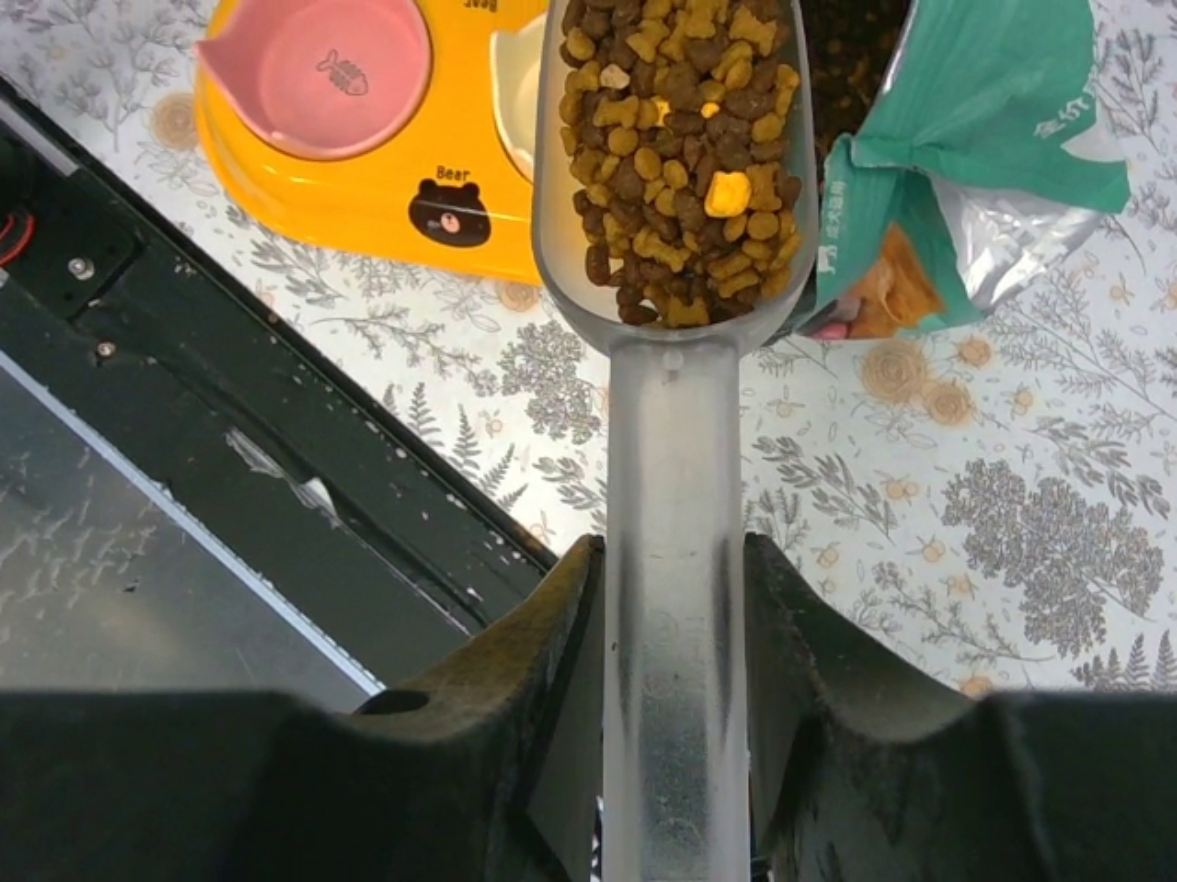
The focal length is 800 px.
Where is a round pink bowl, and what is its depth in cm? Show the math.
Pixel: (317, 63)
Opposite edges: (214, 79), (429, 79)
Apparent size = 429 - 214 = 215 px
Physical size ~ 12.7 cm
Distance from the camera = focal length * physical size / apparent size = 800 * 12.7 / 215 = 47.3 cm
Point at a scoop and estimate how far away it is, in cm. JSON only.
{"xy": [674, 726], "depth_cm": 13.2}
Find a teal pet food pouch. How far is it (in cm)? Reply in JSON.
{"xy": [977, 169], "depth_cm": 23.8}
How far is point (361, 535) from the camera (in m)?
0.51
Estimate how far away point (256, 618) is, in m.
0.51
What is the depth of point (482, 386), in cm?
52.1
